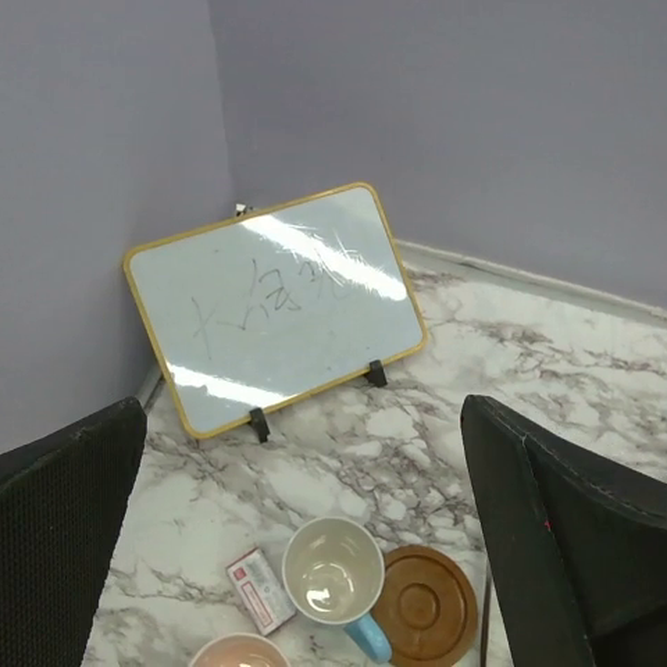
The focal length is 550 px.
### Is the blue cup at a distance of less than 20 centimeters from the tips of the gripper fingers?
No

